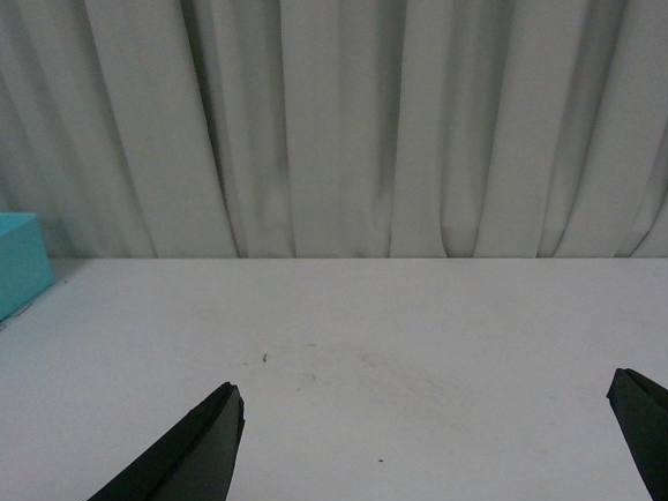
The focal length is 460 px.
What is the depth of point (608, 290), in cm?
64.1
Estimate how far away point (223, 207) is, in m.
0.637
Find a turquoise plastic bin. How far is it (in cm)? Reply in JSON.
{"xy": [27, 274], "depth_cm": 59.9}
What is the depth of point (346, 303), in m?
0.614
